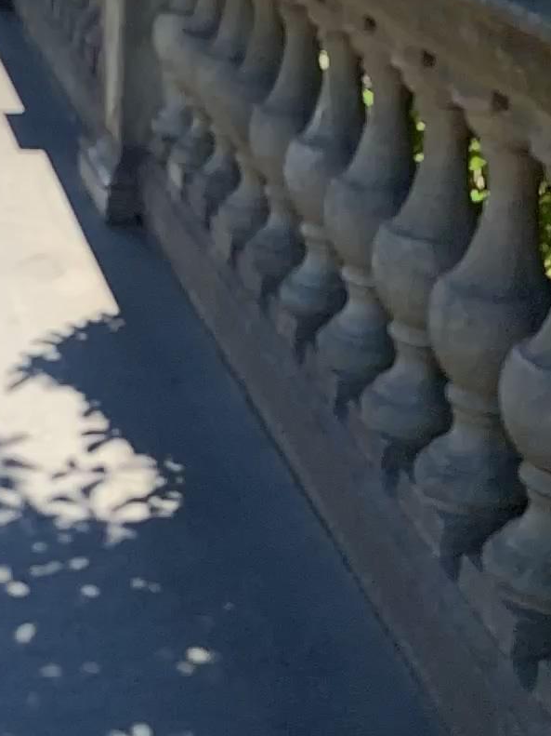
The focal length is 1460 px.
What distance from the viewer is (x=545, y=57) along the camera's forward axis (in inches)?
63.6

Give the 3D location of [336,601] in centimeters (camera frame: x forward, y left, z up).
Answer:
(245, -10, -39)

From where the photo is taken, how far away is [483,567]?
2.11 meters

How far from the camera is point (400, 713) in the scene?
2194mm

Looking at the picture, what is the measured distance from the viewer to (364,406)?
2.58 meters

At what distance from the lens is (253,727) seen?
2144mm

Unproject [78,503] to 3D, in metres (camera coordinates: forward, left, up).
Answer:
(2.68, 0.36, -0.25)

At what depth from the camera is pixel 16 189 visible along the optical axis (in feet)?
14.1

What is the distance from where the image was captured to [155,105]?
155 inches

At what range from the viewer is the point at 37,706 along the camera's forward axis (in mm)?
2146

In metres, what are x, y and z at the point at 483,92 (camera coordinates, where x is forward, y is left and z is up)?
(1.97, -0.27, 0.37)

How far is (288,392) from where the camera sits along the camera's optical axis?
112 inches
